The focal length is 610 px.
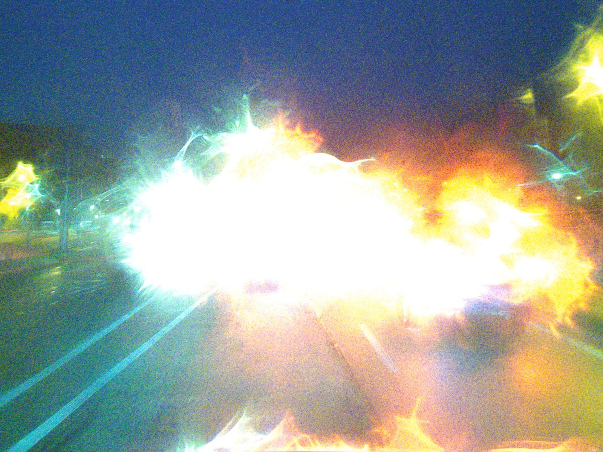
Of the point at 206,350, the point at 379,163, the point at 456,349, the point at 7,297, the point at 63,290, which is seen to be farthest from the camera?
the point at 379,163

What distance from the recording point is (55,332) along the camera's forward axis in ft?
27.5

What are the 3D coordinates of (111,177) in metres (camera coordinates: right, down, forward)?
(-12.37, -2.99, 39.56)

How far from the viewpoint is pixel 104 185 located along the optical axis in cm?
3949

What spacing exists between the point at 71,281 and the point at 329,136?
48.1 m

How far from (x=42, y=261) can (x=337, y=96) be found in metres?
44.7

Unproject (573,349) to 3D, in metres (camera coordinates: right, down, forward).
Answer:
(3.48, 1.51, 7.80)

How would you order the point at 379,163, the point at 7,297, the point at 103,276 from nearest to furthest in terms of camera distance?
the point at 7,297
the point at 103,276
the point at 379,163

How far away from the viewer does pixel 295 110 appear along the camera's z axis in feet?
201

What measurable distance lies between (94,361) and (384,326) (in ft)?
14.0

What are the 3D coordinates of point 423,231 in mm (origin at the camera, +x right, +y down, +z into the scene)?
(1648, 66, 8215)

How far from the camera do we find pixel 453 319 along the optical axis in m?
8.05

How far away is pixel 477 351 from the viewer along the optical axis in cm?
784

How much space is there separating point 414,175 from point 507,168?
172ft

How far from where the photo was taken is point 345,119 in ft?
201

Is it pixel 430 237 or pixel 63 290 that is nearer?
pixel 430 237

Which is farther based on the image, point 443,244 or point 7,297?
point 7,297

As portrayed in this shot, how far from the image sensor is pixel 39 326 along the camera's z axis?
891 cm

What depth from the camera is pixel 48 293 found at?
1277cm

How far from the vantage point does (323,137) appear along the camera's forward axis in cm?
6160

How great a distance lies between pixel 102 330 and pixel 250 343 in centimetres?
223

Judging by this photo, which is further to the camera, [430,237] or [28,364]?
[430,237]

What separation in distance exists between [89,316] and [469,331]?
579 cm
